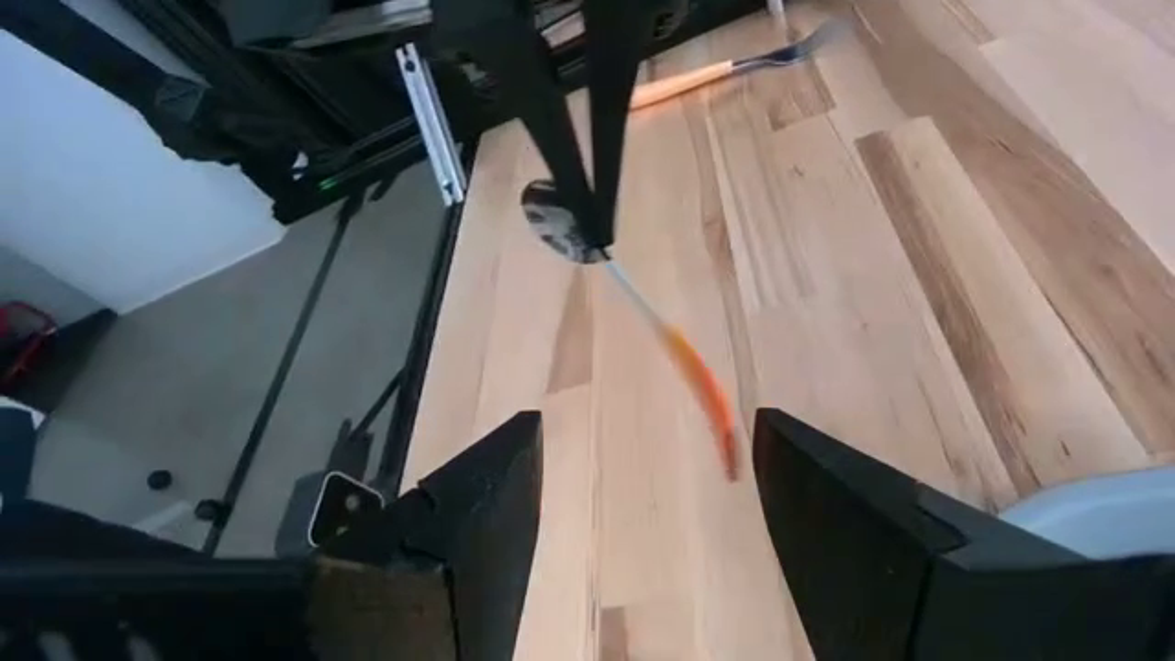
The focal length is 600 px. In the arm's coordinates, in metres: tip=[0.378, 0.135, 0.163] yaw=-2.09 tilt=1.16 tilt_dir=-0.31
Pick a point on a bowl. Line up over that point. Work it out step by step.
Bowl: at (1119, 515)
Going straight down, the gripper lands: below the image
Gap right in the image ≈ 0.104 m
Gap up in the image ≈ 0.027 m
Image right, in the arm's axes = (cos(yaw), sin(yaw)) = (cos(-2.09), sin(-2.09)) = (-0.496, -0.868)
Image up, in the arm's axes = (-sin(yaw), cos(yaw)) = (0.868, -0.496)
Move = gap right × image right + gap up × image up = 0.104 × (-0.496, -0.868) + 0.027 × (0.868, -0.496) = (-0.028, -0.104) m
New position = tip + move = (0.378, 0.135) + (-0.028, -0.104) = (0.350, 0.031) m
Distance to move = √((-0.028)² + (-0.104)²) = 0.108 m
Lined up already (within 0.02 m)? 0.108 ≥ 0.02, so no
